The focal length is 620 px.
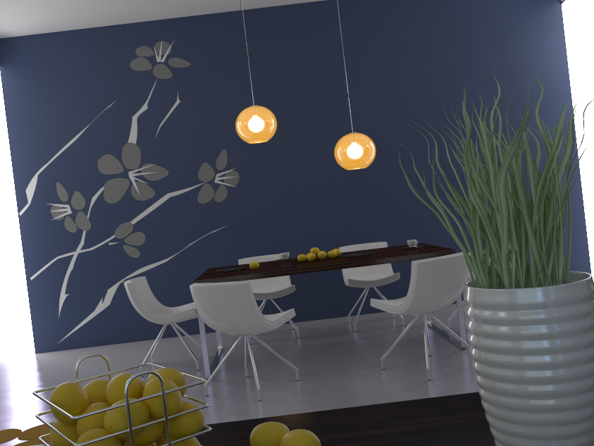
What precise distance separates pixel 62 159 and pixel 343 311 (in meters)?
3.53

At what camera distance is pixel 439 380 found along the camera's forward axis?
13.6 ft

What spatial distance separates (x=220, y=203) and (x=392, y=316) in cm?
223

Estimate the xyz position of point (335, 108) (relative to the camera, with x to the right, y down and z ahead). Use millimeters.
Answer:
(427, -1262, 6928)

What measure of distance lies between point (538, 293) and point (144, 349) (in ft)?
19.9

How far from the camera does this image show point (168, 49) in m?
6.85

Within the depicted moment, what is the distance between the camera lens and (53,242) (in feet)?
22.4

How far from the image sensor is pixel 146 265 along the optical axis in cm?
687

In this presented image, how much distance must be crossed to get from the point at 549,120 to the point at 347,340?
137 inches

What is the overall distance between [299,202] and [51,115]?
289cm

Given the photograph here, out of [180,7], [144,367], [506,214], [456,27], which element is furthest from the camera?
[456,27]

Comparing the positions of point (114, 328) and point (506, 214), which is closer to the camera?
point (506, 214)

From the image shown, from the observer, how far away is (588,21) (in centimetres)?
706

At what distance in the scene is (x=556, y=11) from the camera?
7011mm

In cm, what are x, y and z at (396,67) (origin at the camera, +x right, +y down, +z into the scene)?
(110, -171, 695)

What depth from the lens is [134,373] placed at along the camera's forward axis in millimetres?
5354

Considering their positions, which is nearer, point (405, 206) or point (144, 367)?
point (144, 367)

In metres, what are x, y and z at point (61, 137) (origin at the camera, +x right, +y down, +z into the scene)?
(-2.60, -0.94, 6.81)

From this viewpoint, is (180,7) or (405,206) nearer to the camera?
(180,7)

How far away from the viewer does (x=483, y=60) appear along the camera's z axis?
275 inches

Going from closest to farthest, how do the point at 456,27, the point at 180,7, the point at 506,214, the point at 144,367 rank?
the point at 506,214 → the point at 144,367 → the point at 180,7 → the point at 456,27

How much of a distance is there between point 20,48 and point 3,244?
220cm

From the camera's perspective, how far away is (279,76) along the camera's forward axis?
690cm
